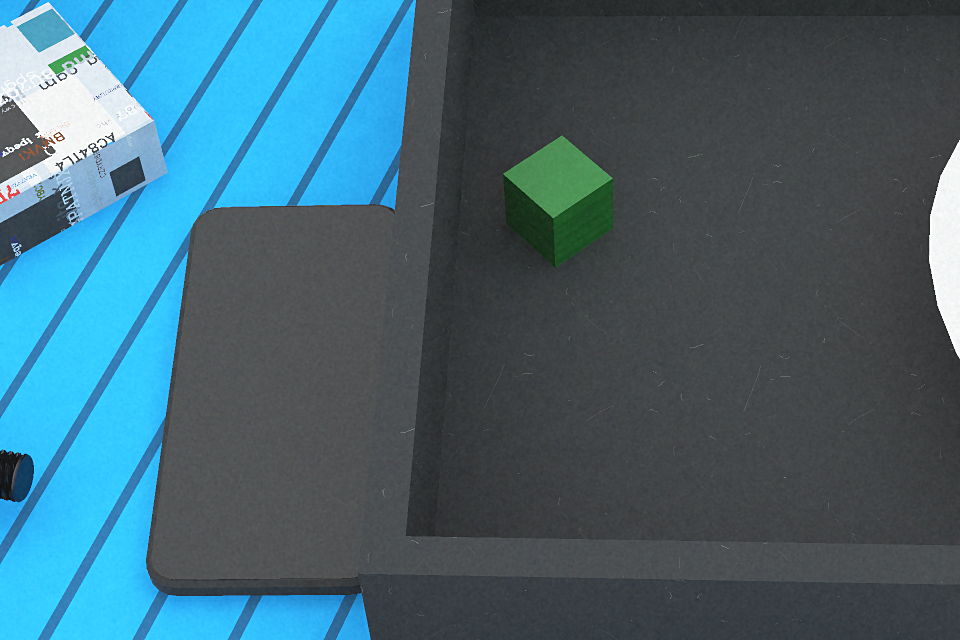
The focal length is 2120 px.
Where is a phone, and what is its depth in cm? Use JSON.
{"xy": [272, 402], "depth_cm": 69.6}
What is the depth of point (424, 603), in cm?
58.9
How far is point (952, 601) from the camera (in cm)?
57.2
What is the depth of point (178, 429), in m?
0.692
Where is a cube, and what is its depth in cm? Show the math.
Position in the image: (558, 201)
Edge pixels: (529, 157), (589, 244)
Span in pixels = sqrt((589 - 529)^2 + (244 - 157)^2) = 106 px
Real span ≈ 3.7 cm
Depth = focal length * real span / span in pixels = 2120 * 3.7 / 106 = 74.0 cm
